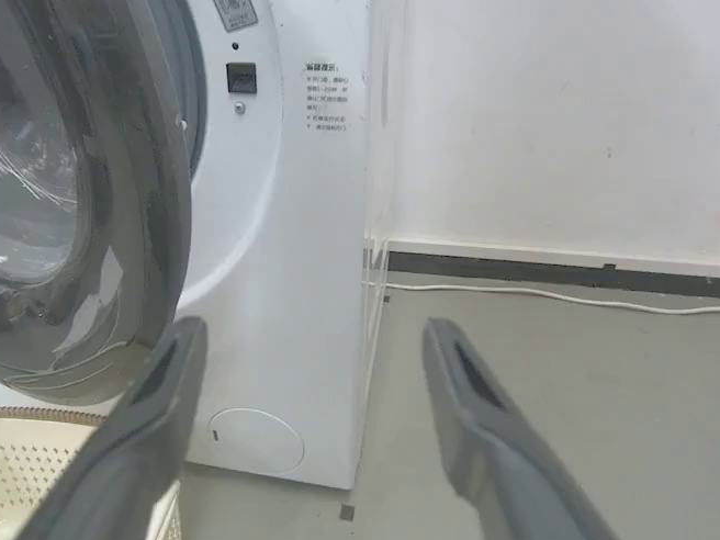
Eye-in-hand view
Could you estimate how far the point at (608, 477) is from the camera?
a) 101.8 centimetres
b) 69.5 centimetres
b
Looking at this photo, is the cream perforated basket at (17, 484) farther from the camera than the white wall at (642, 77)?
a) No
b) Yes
a
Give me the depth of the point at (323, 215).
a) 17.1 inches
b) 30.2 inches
a
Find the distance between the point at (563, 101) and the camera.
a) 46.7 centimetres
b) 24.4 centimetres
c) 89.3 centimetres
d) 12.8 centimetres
c
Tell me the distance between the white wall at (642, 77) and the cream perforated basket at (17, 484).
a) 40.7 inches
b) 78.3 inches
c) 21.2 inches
a
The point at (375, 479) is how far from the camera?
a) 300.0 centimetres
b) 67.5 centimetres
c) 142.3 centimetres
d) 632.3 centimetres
b
